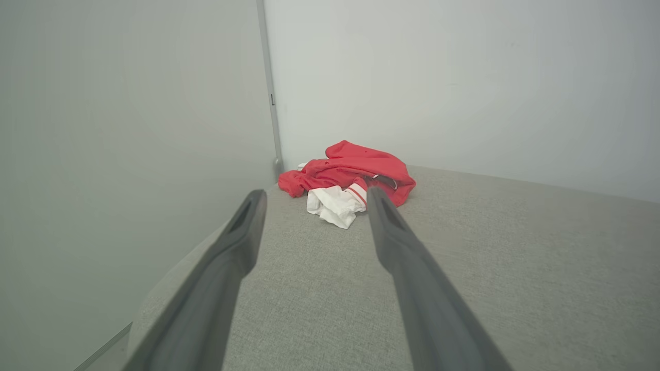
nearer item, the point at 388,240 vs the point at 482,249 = The point at 388,240.
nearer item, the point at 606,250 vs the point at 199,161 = The point at 606,250.
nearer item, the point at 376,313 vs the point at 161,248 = The point at 376,313.
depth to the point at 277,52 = 30.3 inches.
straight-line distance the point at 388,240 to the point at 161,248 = 24.3 inches.
